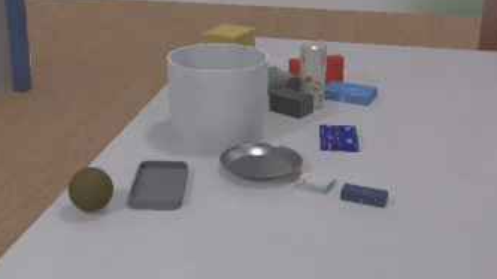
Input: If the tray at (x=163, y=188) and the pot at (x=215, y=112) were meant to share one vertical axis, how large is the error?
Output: 9 inches
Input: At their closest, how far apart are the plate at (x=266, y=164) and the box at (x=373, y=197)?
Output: 3 inches
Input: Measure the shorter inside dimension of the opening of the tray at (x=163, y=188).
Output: 3 inches
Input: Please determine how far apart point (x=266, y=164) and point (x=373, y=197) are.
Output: 8 inches
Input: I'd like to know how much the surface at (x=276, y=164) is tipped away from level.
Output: 1 deg
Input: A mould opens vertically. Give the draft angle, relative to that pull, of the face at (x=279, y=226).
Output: 90 deg
